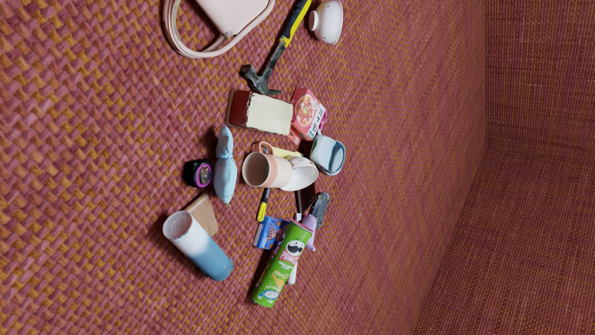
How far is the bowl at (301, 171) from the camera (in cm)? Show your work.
Edges: (280, 188), (315, 164)
Physical size across the line of sight: about 11.3 cm
Size in pixels = sqrt((315 - 280)^2 + (188 - 164)^2) = 42 px
Focal length: about 430 px
Depth = focal length * physical size / size in pixels = 430 * 11.3 / 42 = 115.7 cm
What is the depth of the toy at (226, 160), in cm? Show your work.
Edges: (229, 129), (221, 200)
Physical size across the line of sight: about 15.3 cm
Size in pixels = sqrt((229 - 221)^2 + (200 - 129)^2) = 71 px
Depth = focal length * physical size / size in pixels = 430 * 15.3 / 71 = 92.7 cm
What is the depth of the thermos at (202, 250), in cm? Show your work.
Edges: (169, 216), (228, 276)
Physical size across the line of sight: about 17.8 cm
Size in pixels = sqrt((228 - 169)^2 + (276 - 216)^2) = 84 px
Depth = focal length * physical size / size in pixels = 430 * 17.8 / 84 = 91.1 cm
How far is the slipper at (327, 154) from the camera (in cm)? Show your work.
Edges: (311, 149), (344, 162)
Physical size across the line of sight: about 10.5 cm
Size in pixels = sqrt((344 - 311)^2 + (162 - 149)^2) = 35 px
Depth = focal length * physical size / size in pixels = 430 * 10.5 / 35 = 129.0 cm
